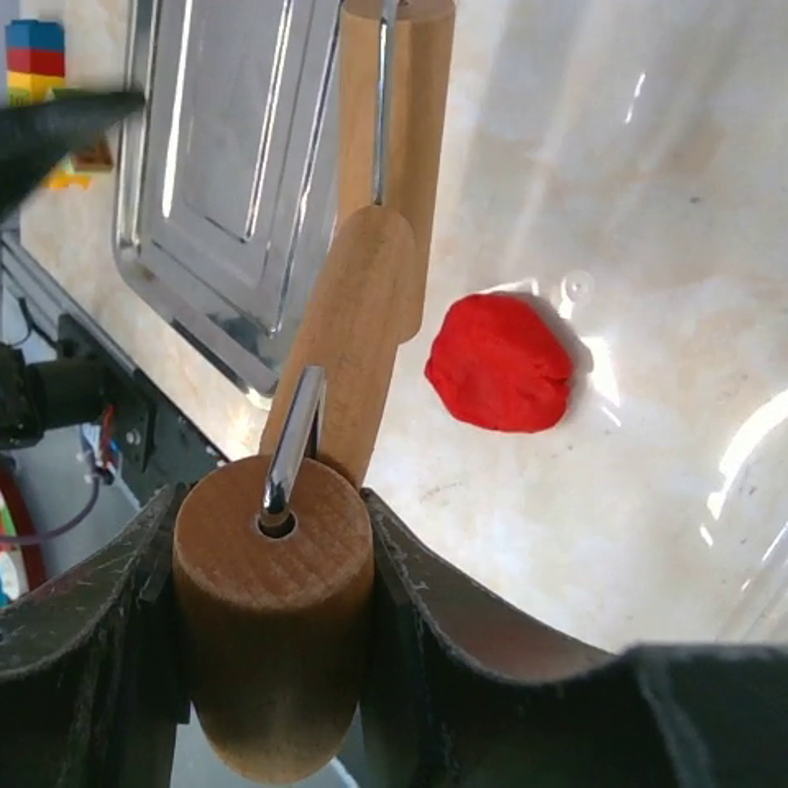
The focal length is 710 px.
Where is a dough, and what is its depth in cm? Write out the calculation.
Pixel: (499, 361)
Edge pixels: (431, 349), (573, 373)
Span in pixels = √((573 − 431)² + (373 − 349)²) = 144 px
True span ≈ 6.4 cm
Distance from the camera = focal length × true span / span in pixels = 710 × 6.4 / 144 = 31.6 cm
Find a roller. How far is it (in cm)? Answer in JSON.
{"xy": [396, 99], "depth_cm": 18.7}
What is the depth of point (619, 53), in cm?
25.1
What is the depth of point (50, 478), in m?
0.842
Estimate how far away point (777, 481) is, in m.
0.234
